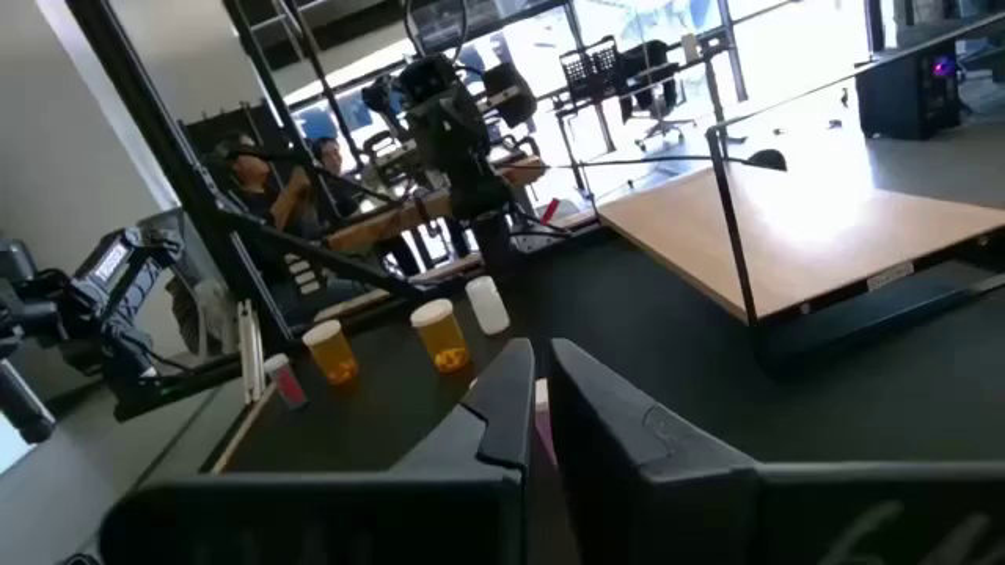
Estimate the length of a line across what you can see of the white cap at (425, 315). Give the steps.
Actual span: about 4.7 cm
Endpoints: (411, 322), (450, 303)
Apparent span = sqrt((450 - 411)^2 + (322 - 303)^2) = 43 px
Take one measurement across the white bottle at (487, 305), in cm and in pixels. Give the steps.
Actual span: about 6.8 cm
Endpoints: (476, 278), (498, 332)
Apparent span = sqrt((498 - 476)^2 + (332 - 278)^2) = 58 px
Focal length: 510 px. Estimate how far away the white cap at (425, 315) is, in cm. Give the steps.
Distance from the camera = focal length * actual span / apparent span = 510 * 4.7 / 43 = 55.7 cm
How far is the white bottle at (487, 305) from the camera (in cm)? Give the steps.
Distance from the camera = focal length * actual span / apparent span = 510 * 6.8 / 58 = 59.8 cm
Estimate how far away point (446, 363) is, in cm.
55.3
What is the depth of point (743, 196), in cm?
57.8
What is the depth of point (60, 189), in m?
2.715
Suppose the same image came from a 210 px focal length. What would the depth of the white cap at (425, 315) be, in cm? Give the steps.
Distance from the camera = focal length * actual span / apparent span = 210 * 4.7 / 43 = 23.0 cm
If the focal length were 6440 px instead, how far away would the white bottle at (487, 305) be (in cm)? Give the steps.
Distance from the camera = focal length * actual span / apparent span = 6440 * 6.8 / 58 = 755.0 cm
